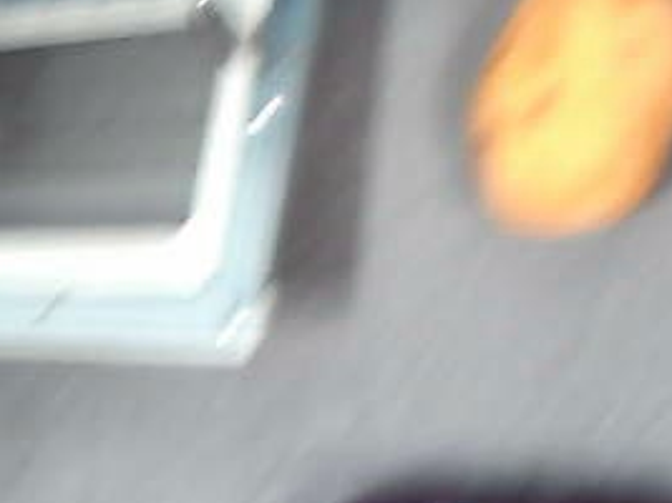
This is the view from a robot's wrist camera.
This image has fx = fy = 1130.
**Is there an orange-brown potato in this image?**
Yep.

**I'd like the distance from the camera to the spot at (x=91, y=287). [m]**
Approx. 0.415 m.

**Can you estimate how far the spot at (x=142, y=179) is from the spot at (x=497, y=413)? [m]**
Approx. 0.185 m.

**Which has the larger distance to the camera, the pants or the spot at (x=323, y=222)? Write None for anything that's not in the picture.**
None

